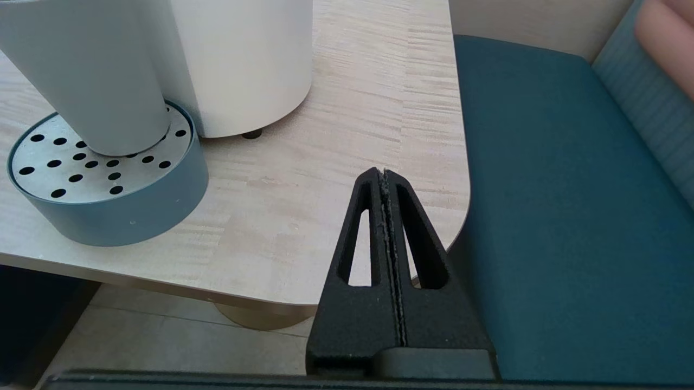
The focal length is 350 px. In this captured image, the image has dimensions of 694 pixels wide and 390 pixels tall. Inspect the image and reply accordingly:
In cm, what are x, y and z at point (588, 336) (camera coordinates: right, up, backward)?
(32.1, -18.7, -46.2)

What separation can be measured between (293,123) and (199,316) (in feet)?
2.736

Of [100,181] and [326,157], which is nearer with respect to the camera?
[100,181]

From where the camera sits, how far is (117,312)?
980 millimetres

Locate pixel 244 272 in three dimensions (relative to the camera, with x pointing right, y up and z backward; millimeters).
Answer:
(-73, -53, -247)

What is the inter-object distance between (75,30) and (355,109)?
0.244m

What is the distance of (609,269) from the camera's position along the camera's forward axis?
0.532 meters

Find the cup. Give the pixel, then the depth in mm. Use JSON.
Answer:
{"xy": [91, 82], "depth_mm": 205}

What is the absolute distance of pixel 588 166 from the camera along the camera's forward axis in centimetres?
68.2

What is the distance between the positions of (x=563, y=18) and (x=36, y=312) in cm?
159.2

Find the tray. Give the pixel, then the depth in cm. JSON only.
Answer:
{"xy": [124, 216], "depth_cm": 23.0}

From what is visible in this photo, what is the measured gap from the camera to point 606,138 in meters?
0.740

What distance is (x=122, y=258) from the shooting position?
245 millimetres

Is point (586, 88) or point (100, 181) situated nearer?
point (100, 181)

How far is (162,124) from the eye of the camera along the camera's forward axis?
261mm

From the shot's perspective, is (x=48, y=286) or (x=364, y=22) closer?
(x=364, y=22)

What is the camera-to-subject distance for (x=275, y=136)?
1.115ft

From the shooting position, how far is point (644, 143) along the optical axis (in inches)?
29.09

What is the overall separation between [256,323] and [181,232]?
0.800 meters
